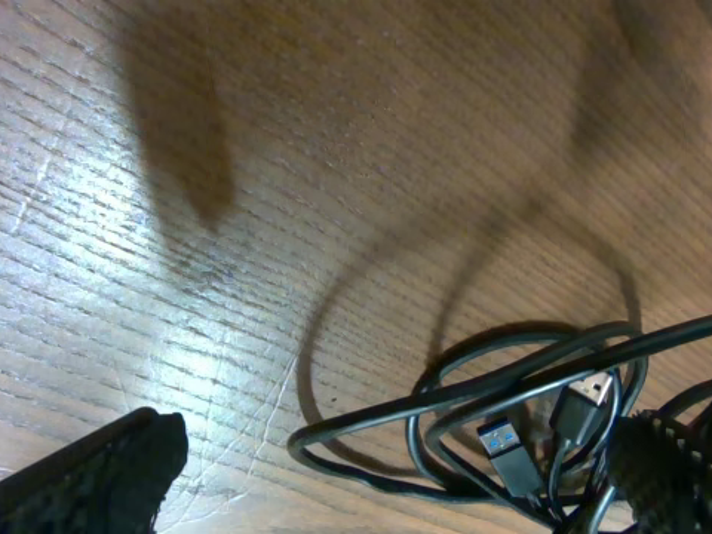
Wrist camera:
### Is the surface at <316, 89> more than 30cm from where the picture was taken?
no

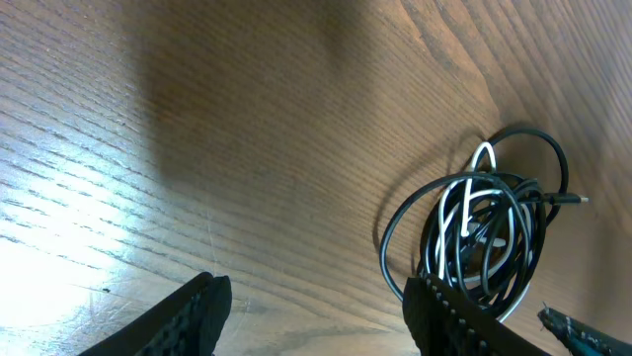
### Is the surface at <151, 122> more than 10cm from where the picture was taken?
yes

